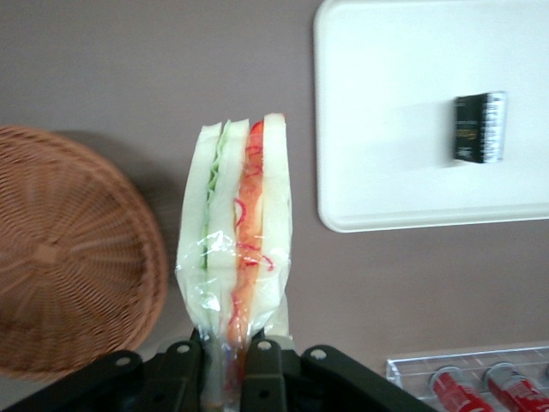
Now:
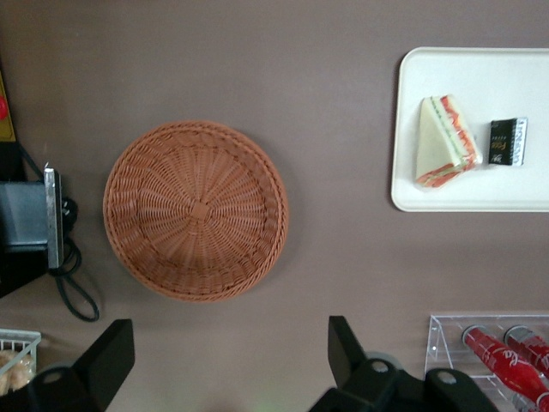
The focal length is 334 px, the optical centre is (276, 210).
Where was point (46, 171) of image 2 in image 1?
out of view
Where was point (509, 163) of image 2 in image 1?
[481, 159]
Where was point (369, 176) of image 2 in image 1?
hidden
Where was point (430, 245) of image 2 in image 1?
[380, 274]
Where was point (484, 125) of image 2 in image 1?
[445, 104]
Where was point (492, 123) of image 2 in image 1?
[458, 100]
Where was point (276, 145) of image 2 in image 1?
[147, 152]
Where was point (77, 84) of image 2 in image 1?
out of view
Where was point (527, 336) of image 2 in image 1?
[512, 380]
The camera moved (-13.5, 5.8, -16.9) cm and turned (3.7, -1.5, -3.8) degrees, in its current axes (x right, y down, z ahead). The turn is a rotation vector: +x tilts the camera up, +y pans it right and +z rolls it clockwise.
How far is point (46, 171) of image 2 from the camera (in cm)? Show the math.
In image 1: out of view, so can't triangulate
Estimated depth ≈ 48.8 cm
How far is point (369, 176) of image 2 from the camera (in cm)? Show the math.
In image 1: hidden, so can't triangulate
Estimated depth ≈ 57.5 cm
